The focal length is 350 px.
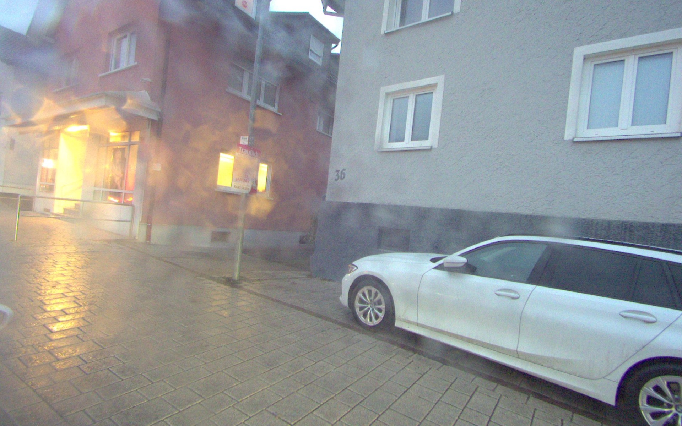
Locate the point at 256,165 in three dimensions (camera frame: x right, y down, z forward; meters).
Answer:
(-1.63, -1.03, 6.62)

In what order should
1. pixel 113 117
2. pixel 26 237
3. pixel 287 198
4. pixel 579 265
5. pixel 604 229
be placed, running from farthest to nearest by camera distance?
pixel 287 198 → pixel 113 117 → pixel 26 237 → pixel 604 229 → pixel 579 265

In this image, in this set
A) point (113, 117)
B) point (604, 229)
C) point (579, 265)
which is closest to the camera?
point (579, 265)

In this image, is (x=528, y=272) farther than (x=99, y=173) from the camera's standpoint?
No

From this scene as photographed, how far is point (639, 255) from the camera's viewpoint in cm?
297

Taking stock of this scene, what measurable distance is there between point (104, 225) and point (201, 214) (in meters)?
2.82

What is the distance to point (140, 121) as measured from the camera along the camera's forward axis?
9756 mm

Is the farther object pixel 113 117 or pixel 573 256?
pixel 113 117

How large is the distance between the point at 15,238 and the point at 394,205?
8389 mm

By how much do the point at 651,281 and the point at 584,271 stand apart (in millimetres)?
444

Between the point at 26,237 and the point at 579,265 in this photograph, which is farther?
the point at 26,237

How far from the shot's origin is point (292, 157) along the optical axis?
14.2 metres

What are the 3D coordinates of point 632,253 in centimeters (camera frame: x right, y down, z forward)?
(249, 25, 301)

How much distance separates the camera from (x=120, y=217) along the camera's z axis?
33.1ft

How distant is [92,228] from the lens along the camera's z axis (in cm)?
1072

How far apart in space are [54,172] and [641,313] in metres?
17.4

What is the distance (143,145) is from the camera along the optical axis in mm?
9617

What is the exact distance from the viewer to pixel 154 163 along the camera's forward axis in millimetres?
9659

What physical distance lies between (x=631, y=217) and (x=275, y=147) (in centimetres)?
1123

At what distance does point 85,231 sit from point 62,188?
3759 millimetres

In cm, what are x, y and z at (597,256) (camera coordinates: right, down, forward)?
(225, 29, 309)

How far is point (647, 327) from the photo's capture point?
2.70 m

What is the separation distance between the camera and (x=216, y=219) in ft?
38.0
